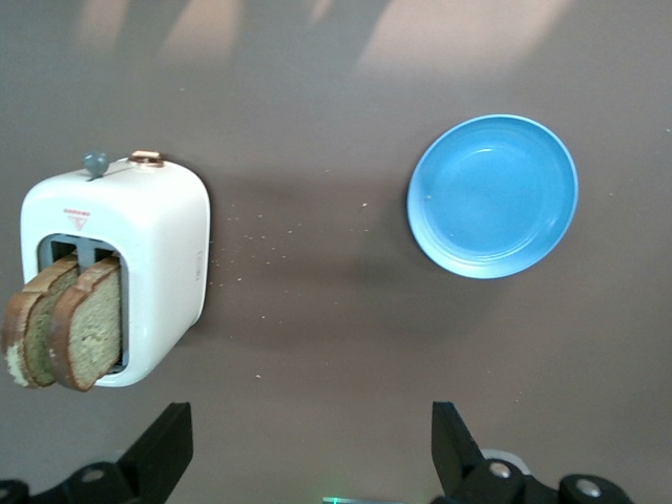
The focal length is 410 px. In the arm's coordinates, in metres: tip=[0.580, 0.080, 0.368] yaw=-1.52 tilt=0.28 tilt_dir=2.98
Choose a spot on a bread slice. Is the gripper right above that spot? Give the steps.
Bread slice: at (28, 310)
Going straight down, the gripper lands at: (349, 198)
Error right in the image ≈ -0.259 m
Error up in the image ≈ -0.041 m
Image right, in the arm's axes = (cos(yaw), sin(yaw)) = (cos(-1.52), sin(-1.52)) = (0.051, -0.999)
Image up, in the arm's axes = (-sin(yaw), cos(yaw)) = (0.999, 0.051)
Move = error right × image right + error up × image up = -0.259 × (0.051, -0.999) + (-0.041) × (0.999, 0.051) = (-0.054, 0.257) m
Target = tip + move = (0.580, 0.080) + (-0.054, 0.257) = (0.526, 0.337) m
Distance to move = √((-0.054)² + 0.257²) = 0.263 m
Lined up (within 0.02 m)? 0.263 ≥ 0.02, so no
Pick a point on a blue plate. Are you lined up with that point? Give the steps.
Blue plate: at (494, 189)
Going straight down, the gripper lands at: (349, 198)
Error right in the image ≈ 0.178 m
Error up in the image ≈ 0.013 m
Image right, in the arm's axes = (cos(yaw), sin(yaw)) = (cos(-1.52), sin(-1.52)) = (0.051, -0.999)
Image up, in the arm's axes = (-sin(yaw), cos(yaw)) = (0.999, 0.051)
Move = error right × image right + error up × image up = 0.178 × (0.051, -0.999) + 0.013 × (0.999, 0.051) = (0.022, -0.177) m
Target = tip + move = (0.580, 0.080) + (0.022, -0.177) = (0.602, -0.097) m
Distance to move = √(0.022² + (-0.177)²) = 0.178 m
Lined up (within 0.02 m)? 0.178 ≥ 0.02, so no
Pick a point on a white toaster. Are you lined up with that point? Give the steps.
White toaster: at (143, 212)
Going straight down, the gripper lands at: (349, 198)
Error right in the image ≈ -0.186 m
Error up in the image ≈ 0.023 m, after correcting for the viewing angle (in raw pixels, the point is below the landing spot)
Image right, in the arm's axes = (cos(yaw), sin(yaw)) = (cos(-1.52), sin(-1.52)) = (0.051, -0.999)
Image up, in the arm's axes = (-sin(yaw), cos(yaw)) = (0.999, 0.051)
Move = error right × image right + error up × image up = -0.186 × (0.051, -0.999) + 0.023 × (0.999, 0.051) = (0.013, 0.187) m
Target = tip + move = (0.580, 0.080) + (0.013, 0.187) = (0.593, 0.267) m
Distance to move = √(0.013² + 0.187²) = 0.187 m
Lined up (within 0.02 m)? 0.187 ≥ 0.02, so no
